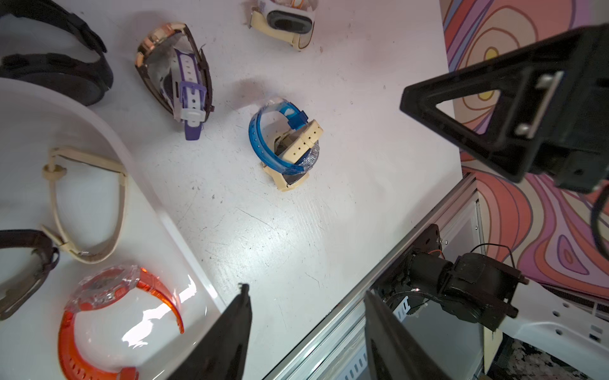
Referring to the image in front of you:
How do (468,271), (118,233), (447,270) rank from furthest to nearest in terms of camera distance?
(447,270) → (468,271) → (118,233)

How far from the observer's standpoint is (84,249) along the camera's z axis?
0.560 ft

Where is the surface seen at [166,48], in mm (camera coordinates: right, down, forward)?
(-114, -107, 174)

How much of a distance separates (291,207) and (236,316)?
0.188 m

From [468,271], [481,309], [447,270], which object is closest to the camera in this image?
[481,309]

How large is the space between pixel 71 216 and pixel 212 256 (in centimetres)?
11.3

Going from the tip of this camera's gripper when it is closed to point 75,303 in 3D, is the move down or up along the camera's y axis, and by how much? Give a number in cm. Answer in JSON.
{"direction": "down", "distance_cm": 2.8}

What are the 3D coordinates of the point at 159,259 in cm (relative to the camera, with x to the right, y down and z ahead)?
(-13.6, 6.3, 19.8)

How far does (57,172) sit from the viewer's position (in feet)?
0.487

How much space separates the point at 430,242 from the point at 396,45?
0.350 m

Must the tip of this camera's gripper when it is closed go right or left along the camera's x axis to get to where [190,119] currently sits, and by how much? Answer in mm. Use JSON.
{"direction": "left", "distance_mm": 93}

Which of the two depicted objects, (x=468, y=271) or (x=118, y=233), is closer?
(x=118, y=233)

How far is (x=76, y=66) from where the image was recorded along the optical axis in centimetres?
13.5

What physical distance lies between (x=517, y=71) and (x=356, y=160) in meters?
0.207

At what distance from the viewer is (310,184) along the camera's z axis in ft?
0.922

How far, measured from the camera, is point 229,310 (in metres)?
0.083

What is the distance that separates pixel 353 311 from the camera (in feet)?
1.125

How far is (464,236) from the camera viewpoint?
1.720ft

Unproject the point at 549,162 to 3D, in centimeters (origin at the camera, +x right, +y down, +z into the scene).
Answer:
(13.6, -1.3, 11.8)

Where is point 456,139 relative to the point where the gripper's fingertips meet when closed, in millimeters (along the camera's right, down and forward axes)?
(102, -81, 49)

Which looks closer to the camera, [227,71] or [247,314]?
[247,314]

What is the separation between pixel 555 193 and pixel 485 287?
324 millimetres

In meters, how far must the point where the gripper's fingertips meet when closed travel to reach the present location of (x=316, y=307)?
0.237

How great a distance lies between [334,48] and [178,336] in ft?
1.184

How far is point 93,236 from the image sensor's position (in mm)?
173

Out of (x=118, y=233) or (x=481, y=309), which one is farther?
(x=481, y=309)

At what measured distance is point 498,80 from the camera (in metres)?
0.128
